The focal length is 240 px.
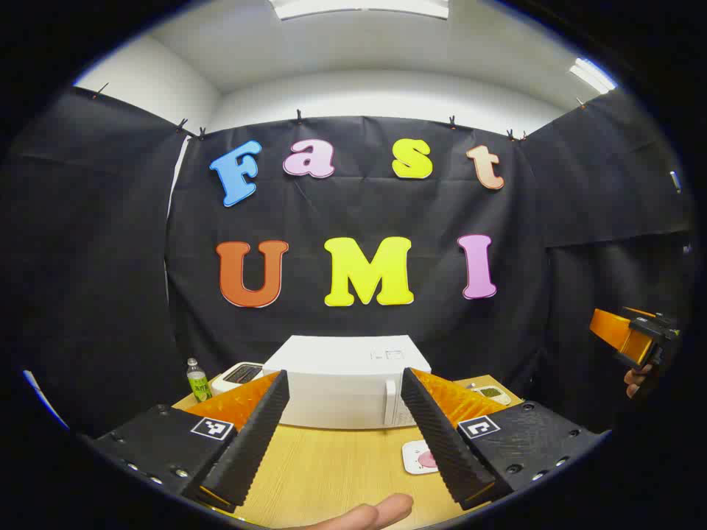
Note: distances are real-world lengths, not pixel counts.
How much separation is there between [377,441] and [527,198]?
1225mm

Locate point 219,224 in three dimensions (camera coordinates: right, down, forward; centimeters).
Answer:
(-55.0, -18.9, 84.2)

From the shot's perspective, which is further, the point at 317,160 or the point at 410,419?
the point at 317,160

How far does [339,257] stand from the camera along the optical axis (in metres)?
0.860

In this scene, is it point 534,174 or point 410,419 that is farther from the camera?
point 534,174

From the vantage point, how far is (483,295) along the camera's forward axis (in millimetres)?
836

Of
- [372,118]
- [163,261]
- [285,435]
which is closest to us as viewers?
[285,435]

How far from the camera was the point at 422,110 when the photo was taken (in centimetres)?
96.4

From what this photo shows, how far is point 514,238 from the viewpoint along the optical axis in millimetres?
857

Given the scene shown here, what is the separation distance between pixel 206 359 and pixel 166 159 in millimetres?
1038

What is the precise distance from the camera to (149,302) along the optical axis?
65.1 centimetres

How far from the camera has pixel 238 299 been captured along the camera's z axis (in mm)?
819

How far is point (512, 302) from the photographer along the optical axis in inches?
32.61

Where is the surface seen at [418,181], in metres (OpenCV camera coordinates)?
(0.273, -0.396, 0.901)

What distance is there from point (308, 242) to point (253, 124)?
781mm

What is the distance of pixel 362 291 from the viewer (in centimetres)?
85.2

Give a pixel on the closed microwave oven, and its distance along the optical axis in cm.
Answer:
(345,383), 45.4 cm

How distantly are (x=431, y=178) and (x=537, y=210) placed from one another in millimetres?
543
